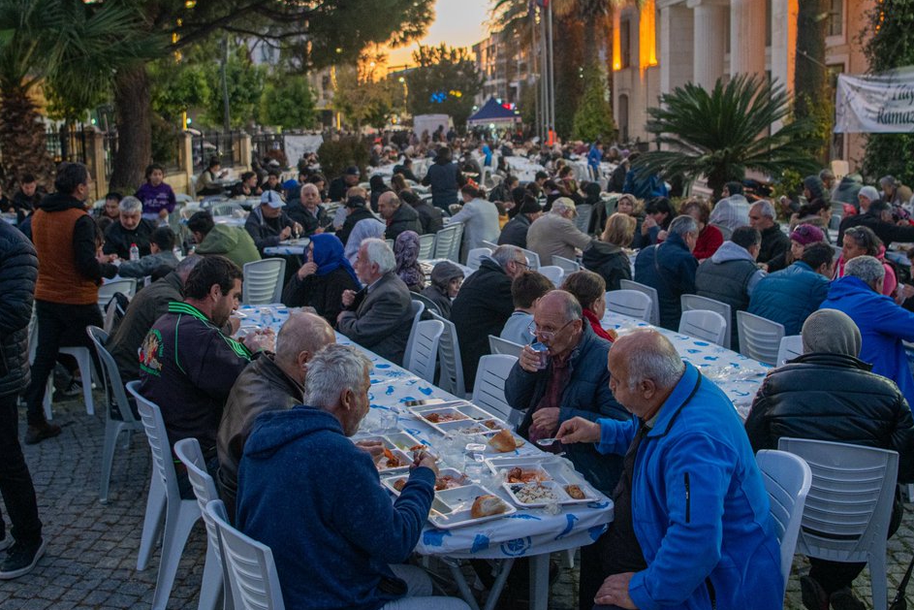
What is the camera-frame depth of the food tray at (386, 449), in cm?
398.0
